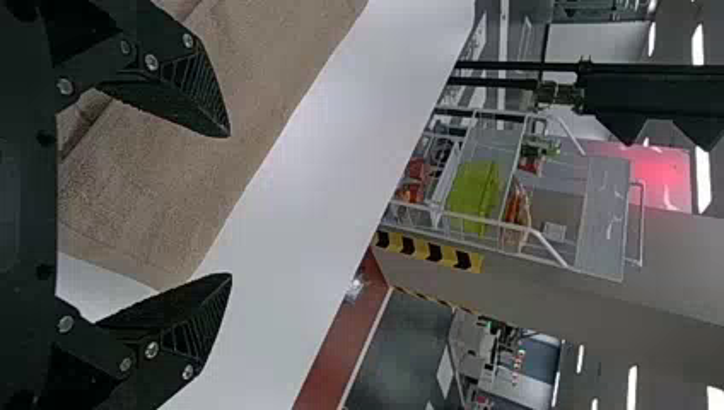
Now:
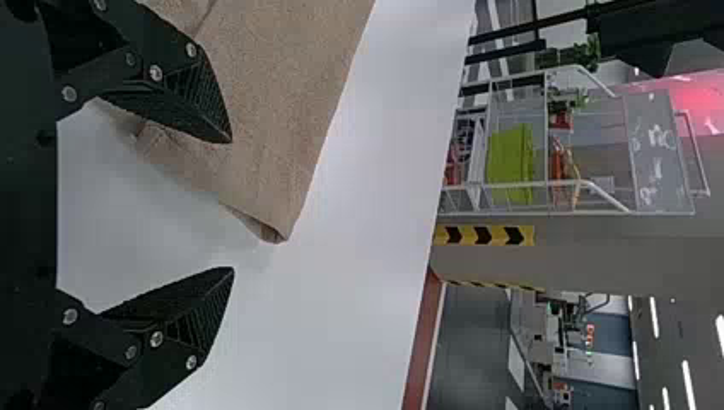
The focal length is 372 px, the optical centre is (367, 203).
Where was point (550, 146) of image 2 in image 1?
[512, 187]
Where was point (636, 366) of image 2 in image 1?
[554, 394]
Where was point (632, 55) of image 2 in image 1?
[611, 119]
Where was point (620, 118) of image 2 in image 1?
[584, 175]
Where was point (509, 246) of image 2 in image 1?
[457, 269]
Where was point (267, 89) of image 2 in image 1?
[181, 150]
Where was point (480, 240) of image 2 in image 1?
[431, 257]
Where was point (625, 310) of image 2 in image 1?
[558, 342]
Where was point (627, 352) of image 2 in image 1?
[550, 380]
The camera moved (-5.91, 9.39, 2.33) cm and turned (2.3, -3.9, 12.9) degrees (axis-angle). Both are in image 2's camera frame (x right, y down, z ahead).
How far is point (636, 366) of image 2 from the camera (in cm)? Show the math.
Same point in image 1: (554, 394)
Lens distortion: small
With the camera's turn undone = (554, 394) rotated by (-2.3, 3.9, -12.9) degrees = (634, 369)
Parallax in y = 369 − 366 = 3 px, too small to triangulate
Depth ≈ 1088.8 cm
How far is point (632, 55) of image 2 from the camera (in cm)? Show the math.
Same point in image 1: (611, 119)
Lens distortion: small
With the camera's turn undone = (611, 119) rotated by (-2.3, 3.9, -12.9) degrees = (621, 74)
Parallax in y = 74 − 55 = 19 px
Pixels from centre = 74 − 203 = -129 px
Depth = (focal length × move down − pixels from centre × move ahead) ÷ parallax = (372 × 9.39 − (-129) × 2.33) ÷ 19 = (3493.08 − (-300.57)) ÷ 19 = 3793.65 ÷ 19 = 199.7 cm
